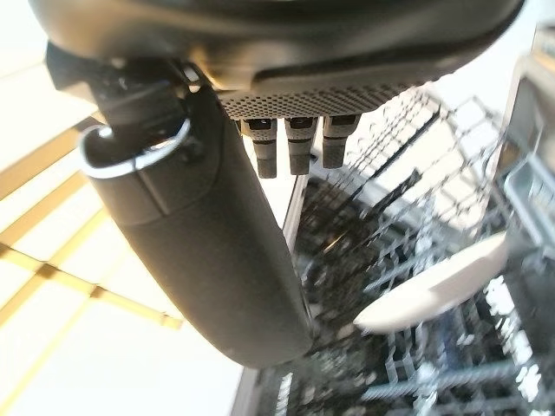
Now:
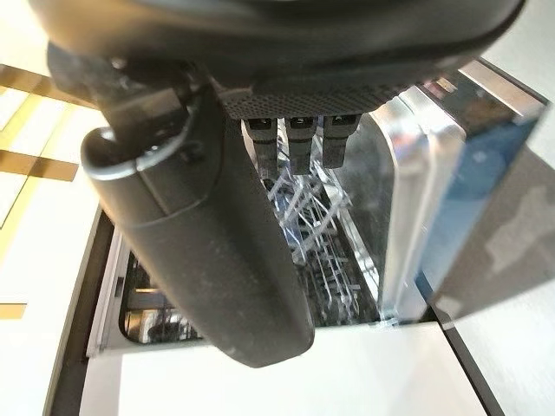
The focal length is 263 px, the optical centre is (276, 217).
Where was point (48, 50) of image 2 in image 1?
on the gripper
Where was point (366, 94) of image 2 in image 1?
on the gripper
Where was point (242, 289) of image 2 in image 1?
on the gripper
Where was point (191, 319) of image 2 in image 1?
on the gripper
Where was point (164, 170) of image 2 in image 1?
on the gripper
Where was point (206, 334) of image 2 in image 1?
on the gripper
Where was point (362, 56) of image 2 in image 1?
on the gripper
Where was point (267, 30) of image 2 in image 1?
on the gripper
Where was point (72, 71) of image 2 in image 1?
on the gripper
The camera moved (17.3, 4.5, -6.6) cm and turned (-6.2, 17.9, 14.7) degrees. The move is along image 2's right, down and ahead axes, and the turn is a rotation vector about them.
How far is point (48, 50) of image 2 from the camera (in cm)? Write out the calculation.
Match in image 1: it moves with the camera, so can't triangulate
Depth ≈ 4.5 cm
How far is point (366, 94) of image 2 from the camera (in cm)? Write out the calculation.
Match in image 1: it moves with the camera, so can't triangulate
Depth ≈ 6.9 cm
